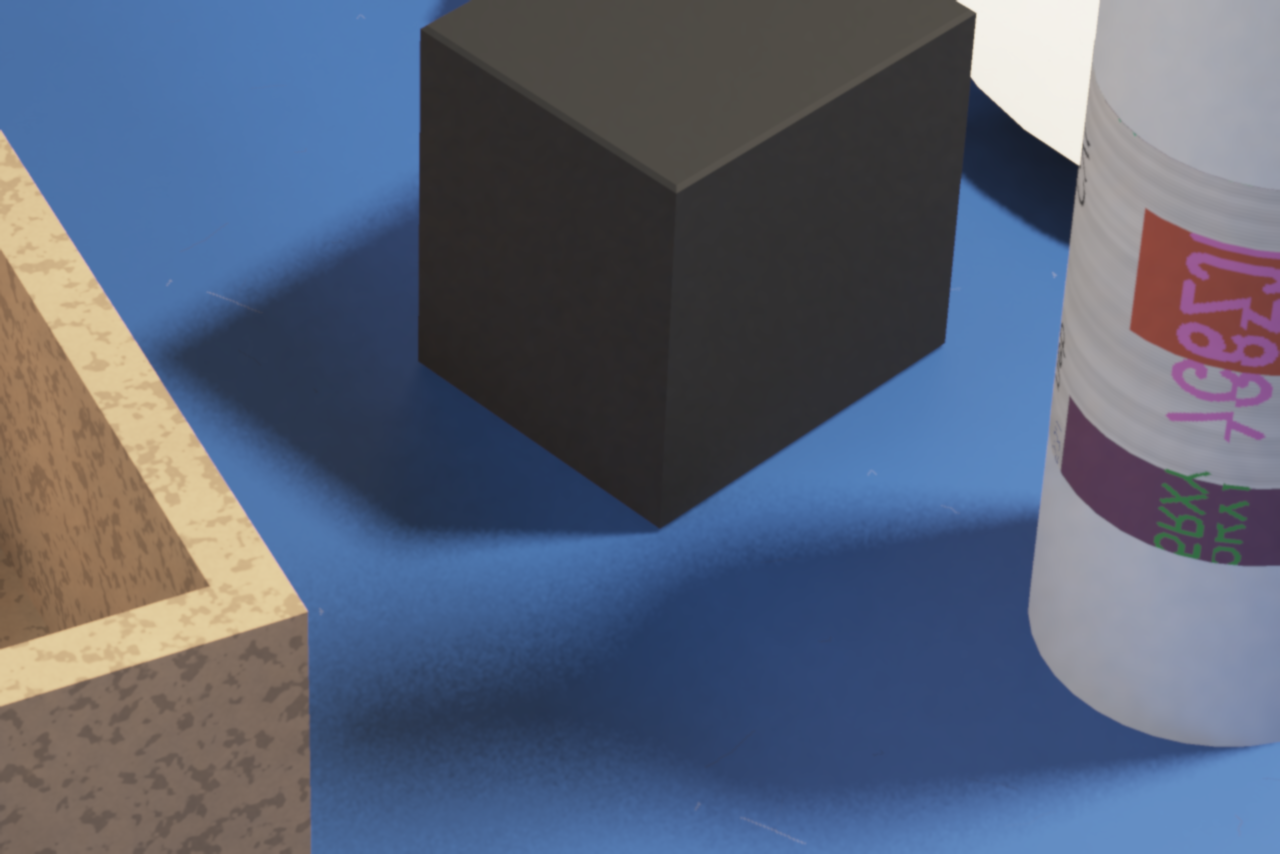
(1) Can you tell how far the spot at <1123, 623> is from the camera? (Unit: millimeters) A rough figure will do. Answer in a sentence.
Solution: In this image, the depth of the spot at <1123, 623> is roughly 797 mm.
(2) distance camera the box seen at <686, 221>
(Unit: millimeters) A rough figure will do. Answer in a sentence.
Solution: The camera sees the box seen at <686, 221> at a depth of 800 mm.
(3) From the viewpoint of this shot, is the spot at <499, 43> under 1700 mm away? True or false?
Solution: true
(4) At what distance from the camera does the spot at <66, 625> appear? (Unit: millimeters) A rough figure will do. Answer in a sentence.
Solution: The camera is separated from the spot at <66, 625> by 802 mm.
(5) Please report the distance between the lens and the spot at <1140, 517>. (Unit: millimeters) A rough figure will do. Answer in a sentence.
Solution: The distance from the camera to the spot at <1140, 517> comes out to 781 mm.
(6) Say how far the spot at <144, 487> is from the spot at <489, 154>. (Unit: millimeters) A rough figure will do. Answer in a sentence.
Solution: Measured point to point, the spot at <144, 487> and the spot at <489, 154> are 116 mm apart.
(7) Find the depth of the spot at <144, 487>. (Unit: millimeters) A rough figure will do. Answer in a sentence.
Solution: The camera is separated from the spot at <144, 487> by 736 mm.
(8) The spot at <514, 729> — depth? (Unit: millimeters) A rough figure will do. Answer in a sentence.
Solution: Seen from the camera, the spot at <514, 729> lies at a depth of 804 mm.
